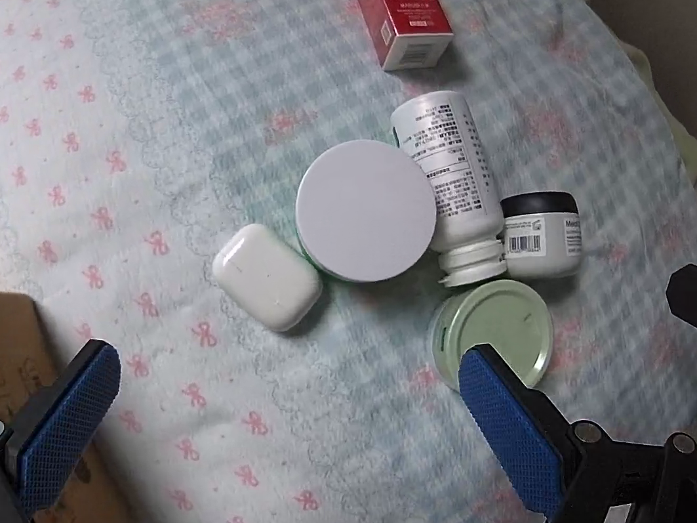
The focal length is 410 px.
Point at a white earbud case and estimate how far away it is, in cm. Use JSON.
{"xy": [268, 277], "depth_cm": 21.9}
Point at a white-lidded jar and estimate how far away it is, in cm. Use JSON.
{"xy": [366, 211], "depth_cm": 19.0}
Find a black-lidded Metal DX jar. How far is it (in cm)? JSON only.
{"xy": [541, 235], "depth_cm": 19.4}
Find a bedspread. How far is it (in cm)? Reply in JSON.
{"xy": [159, 59], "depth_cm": 25.7}
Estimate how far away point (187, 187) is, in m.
0.241
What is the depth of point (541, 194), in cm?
20.0
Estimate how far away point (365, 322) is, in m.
0.232
